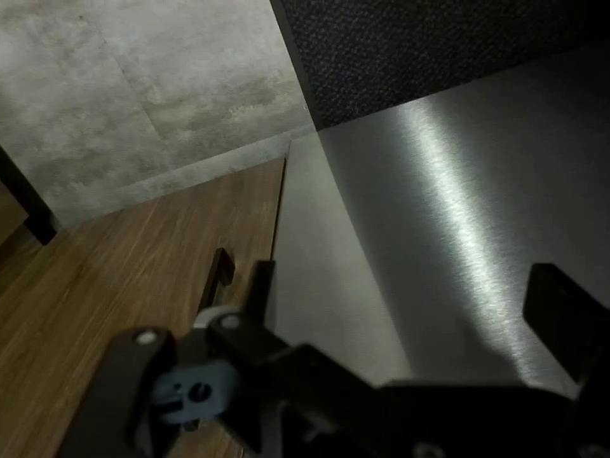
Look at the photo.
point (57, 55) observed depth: 824 mm
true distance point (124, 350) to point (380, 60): 799 mm
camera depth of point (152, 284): 614 mm
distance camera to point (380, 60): 814 mm
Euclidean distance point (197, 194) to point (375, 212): 389 mm
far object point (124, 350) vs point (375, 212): point (375, 212)
